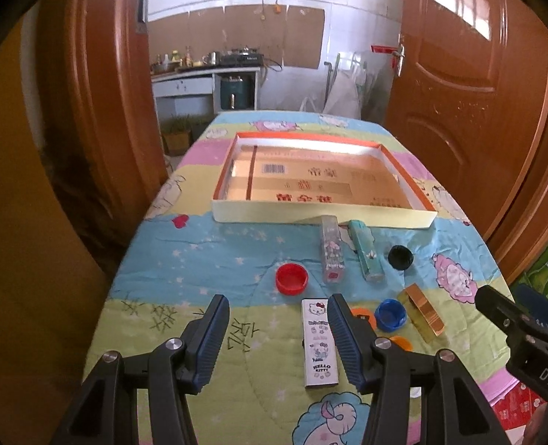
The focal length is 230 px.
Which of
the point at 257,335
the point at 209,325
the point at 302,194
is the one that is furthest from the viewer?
the point at 302,194

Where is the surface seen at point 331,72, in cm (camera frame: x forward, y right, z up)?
(175.5, 52.0, 141.9)

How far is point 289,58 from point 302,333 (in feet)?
7.328

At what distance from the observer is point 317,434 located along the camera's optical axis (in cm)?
10.9

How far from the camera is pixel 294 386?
140mm

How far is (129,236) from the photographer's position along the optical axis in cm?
25.3

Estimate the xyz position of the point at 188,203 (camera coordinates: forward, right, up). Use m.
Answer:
(0.294, -0.115, 0.026)

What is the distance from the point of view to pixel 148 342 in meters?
0.156

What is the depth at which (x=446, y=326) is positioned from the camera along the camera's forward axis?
0.555ft

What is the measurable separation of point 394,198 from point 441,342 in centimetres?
22.9

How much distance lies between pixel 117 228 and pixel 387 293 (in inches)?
12.35

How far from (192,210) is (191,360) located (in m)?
0.239

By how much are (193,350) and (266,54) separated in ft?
7.448

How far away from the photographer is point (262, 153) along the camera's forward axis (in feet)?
1.326

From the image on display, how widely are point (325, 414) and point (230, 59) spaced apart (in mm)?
1836

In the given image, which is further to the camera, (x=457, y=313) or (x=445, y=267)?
(x=445, y=267)

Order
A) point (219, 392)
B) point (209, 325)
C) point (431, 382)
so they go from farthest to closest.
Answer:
point (219, 392)
point (209, 325)
point (431, 382)

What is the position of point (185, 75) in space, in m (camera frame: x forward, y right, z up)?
(1.353, -0.664, 1.115)

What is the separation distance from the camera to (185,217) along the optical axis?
0.896 ft

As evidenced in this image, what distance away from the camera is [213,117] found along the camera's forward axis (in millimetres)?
1723

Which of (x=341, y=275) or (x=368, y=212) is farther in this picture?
(x=368, y=212)

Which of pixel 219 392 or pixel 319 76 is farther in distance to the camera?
pixel 319 76

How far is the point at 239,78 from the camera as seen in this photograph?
1.526 meters
